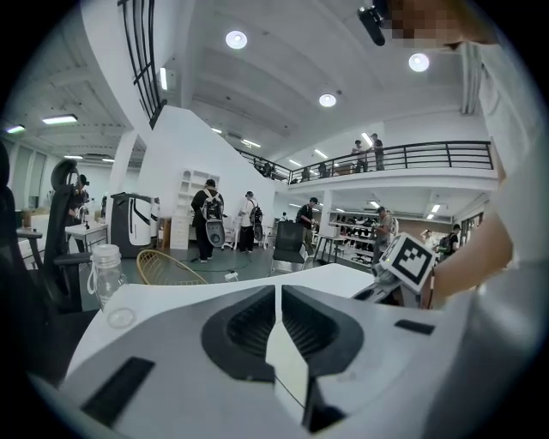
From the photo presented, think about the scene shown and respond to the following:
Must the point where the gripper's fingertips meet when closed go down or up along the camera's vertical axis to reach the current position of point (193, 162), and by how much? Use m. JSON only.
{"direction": "up", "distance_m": 1.533}

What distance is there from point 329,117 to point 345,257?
588.1 centimetres

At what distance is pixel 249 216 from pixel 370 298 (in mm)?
3229

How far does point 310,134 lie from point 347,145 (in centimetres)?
199.0

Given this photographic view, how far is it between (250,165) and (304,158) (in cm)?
527.7

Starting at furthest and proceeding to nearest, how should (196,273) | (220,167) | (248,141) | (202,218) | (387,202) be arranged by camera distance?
(248,141) > (387,202) > (220,167) > (202,218) > (196,273)

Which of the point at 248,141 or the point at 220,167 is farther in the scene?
the point at 248,141

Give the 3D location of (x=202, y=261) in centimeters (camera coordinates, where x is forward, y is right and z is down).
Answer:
(220.9, -142.2, 79.4)

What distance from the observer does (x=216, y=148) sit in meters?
3.147

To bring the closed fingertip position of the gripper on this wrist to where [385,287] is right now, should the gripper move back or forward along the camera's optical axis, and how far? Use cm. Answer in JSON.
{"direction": "forward", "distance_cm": 3.8}

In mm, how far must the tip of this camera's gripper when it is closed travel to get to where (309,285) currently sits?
503

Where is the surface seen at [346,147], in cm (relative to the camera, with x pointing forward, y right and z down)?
(568.3, 366.0, -378.0)

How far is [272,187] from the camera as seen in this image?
4.444m

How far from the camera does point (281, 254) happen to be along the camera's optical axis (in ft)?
6.758

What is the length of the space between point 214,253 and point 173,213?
1409 millimetres

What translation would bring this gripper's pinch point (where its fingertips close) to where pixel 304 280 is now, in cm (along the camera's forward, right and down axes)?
(46.0, 12.8, 23.7)

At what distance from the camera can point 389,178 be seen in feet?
9.248

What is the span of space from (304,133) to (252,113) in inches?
108.22

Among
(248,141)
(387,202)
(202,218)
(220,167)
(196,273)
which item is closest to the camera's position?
(196,273)

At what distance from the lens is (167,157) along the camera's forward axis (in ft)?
8.060

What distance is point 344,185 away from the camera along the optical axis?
4.060 meters

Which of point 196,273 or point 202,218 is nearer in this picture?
point 196,273

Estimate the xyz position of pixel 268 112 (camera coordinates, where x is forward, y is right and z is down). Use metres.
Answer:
(5.010, -0.347, -5.018)

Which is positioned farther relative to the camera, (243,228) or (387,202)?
(387,202)

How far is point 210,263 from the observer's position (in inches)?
86.89

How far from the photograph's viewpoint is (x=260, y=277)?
206.0cm

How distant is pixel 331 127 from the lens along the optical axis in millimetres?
4565
